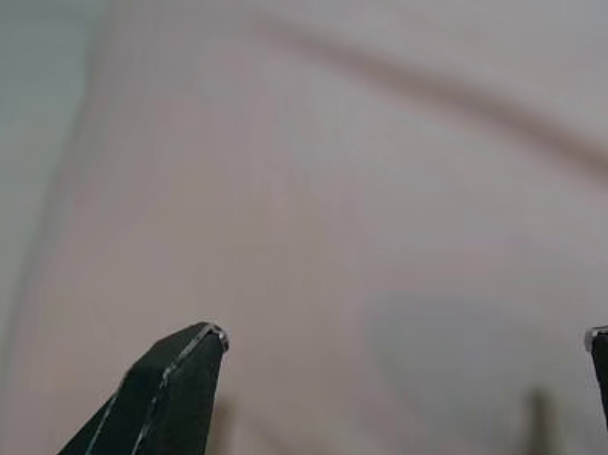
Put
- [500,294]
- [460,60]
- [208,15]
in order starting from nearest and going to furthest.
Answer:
[500,294] < [460,60] < [208,15]

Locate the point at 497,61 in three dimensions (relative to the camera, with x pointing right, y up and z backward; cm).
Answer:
(5.5, 4.7, -17.5)

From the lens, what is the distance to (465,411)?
139 millimetres

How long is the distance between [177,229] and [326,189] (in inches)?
1.64

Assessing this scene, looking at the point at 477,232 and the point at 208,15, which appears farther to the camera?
the point at 208,15

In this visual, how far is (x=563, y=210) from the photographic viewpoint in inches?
5.68

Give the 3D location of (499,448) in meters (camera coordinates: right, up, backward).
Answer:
(0.045, -0.051, -0.138)

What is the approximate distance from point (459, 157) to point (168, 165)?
8.4 centimetres

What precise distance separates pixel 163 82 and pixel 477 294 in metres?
0.128

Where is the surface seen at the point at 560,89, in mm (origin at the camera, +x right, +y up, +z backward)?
(69, 37, -164)

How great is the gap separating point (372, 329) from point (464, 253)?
28 mm

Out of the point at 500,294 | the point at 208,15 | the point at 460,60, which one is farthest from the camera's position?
the point at 208,15

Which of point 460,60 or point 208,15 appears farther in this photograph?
point 208,15

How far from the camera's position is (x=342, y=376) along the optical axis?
0.476 feet

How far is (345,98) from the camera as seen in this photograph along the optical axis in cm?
17.8

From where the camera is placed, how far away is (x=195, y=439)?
0.098m

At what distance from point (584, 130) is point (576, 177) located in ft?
0.049

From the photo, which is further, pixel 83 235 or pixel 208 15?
pixel 208 15

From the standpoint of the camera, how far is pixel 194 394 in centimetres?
9.8

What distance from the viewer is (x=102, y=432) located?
7.9cm

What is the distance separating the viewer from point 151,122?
20.3cm

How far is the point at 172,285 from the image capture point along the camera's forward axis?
16.2 centimetres
